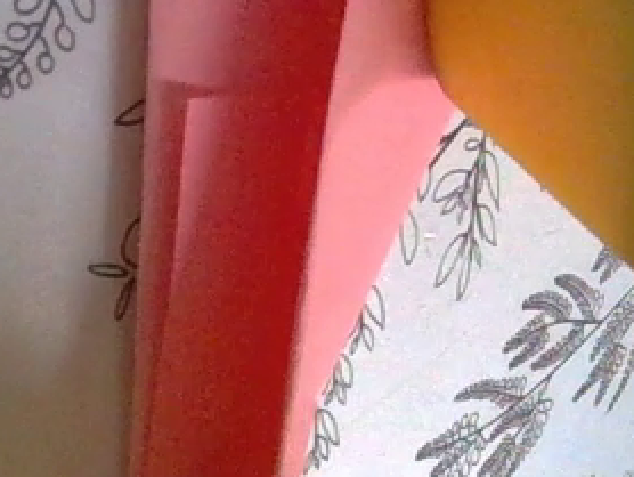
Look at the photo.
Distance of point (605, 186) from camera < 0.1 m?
yep
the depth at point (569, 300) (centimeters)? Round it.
around 15 cm
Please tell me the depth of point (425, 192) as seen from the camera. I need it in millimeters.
around 114 mm
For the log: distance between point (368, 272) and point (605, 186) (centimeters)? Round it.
around 4 cm
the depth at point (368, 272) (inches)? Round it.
around 4 in
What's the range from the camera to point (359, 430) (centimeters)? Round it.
around 11 cm
